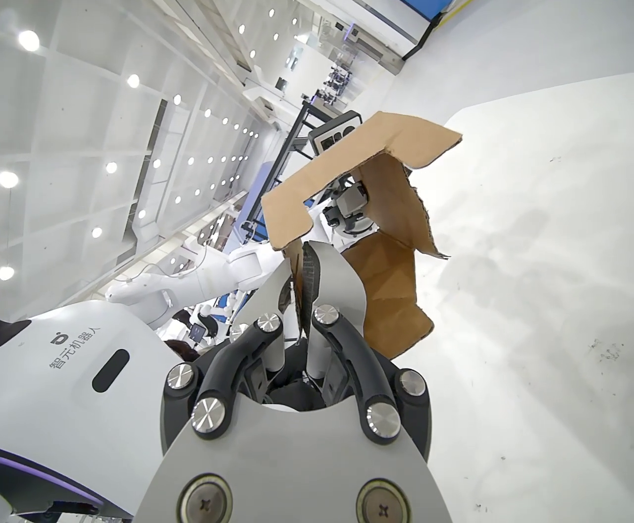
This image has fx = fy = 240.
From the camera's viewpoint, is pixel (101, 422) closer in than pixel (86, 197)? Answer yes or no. Yes
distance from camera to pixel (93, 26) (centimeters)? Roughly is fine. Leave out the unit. 237
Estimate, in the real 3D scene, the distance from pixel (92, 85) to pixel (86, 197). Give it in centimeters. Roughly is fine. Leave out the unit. 155
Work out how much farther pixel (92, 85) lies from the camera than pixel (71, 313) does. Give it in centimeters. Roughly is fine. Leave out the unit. 235
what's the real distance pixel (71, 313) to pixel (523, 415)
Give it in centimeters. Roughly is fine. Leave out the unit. 62
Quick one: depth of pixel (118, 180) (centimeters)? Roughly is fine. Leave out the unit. 381
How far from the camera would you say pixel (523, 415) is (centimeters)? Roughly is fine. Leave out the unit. 21
